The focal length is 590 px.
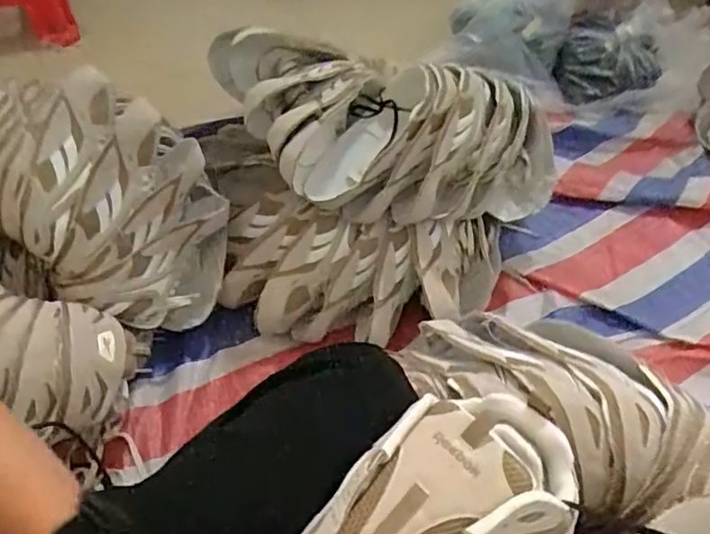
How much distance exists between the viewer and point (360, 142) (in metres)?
0.87

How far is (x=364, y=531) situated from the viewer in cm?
33.8

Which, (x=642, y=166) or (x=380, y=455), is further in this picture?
(x=642, y=166)

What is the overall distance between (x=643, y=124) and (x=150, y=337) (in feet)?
3.43

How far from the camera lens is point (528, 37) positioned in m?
1.26

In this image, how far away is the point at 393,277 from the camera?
2.702 feet

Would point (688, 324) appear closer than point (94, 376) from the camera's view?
No

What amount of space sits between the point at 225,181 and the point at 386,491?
71.6 centimetres

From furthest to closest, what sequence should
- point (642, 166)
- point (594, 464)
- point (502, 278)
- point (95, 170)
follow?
point (642, 166), point (502, 278), point (95, 170), point (594, 464)

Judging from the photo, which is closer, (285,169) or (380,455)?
(380,455)

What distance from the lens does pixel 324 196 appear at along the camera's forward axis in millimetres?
783

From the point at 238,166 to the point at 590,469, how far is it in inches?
26.92

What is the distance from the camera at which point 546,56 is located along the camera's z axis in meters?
1.27

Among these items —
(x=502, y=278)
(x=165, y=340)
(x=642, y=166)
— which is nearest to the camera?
(x=165, y=340)

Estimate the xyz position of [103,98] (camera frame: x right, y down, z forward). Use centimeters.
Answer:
(-33.8, -22.5, 79.7)

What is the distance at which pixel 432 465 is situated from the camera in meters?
0.35

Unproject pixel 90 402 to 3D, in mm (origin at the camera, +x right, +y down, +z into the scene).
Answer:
(-293, 150, 658)

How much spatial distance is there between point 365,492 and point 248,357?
50.8cm

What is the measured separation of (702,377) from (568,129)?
55.2cm

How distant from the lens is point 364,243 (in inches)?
32.29

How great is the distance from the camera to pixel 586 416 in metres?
0.46

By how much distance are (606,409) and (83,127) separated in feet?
2.19

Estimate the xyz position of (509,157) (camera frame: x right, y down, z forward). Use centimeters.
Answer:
(22.2, -15.7, 85.3)
